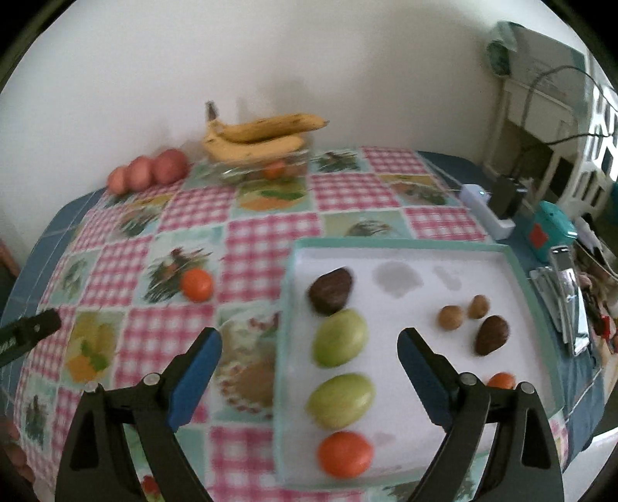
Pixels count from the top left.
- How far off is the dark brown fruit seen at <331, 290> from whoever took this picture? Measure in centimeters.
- Roughly 20.8 cm.
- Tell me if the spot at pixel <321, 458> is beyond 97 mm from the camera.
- yep
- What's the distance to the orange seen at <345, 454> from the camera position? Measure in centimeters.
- It's roughly 11.8 cm from the lens.
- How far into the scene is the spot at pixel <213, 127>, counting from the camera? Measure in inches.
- About 13.1 in from the camera.
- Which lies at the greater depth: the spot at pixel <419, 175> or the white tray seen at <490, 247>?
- The spot at pixel <419, 175> is the farther one.
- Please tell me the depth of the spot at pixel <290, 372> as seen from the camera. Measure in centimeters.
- I'd say 18.6 cm.
